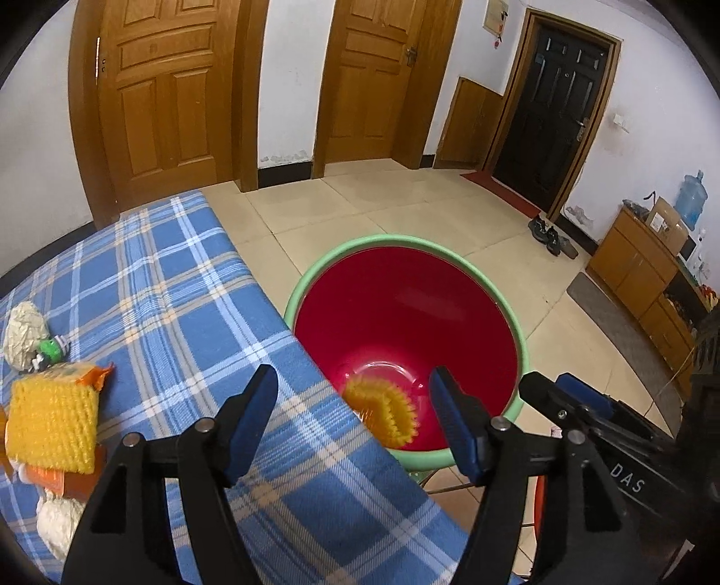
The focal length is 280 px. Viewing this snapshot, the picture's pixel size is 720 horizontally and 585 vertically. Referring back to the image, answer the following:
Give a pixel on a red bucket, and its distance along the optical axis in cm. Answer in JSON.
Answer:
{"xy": [405, 239], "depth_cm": 31.1}

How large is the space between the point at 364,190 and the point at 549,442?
171.1 centimetres

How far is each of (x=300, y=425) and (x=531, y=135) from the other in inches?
117.06

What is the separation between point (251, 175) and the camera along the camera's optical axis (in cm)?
137.3

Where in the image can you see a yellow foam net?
(387, 410)

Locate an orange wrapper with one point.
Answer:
[97,374]

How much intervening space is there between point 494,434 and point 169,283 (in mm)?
255

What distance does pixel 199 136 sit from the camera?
118.5cm

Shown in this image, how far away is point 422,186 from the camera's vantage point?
1.83 meters

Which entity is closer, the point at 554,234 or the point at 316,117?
the point at 316,117

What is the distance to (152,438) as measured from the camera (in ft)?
0.40

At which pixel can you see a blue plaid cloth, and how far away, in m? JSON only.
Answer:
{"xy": [180, 315], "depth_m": 0.187}

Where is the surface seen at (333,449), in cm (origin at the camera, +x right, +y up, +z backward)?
(-1.4, -9.0, -14.6)

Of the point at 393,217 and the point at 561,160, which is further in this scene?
the point at 561,160

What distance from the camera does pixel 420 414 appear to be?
16.43 inches

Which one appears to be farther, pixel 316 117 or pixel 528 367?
pixel 316 117

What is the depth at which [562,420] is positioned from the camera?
4.09 inches

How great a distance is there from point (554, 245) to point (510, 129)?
1458 mm

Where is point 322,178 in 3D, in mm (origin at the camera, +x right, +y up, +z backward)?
(-217, 770, -1659)

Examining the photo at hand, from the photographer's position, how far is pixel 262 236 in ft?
3.83

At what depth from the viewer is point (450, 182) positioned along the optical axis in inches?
79.22
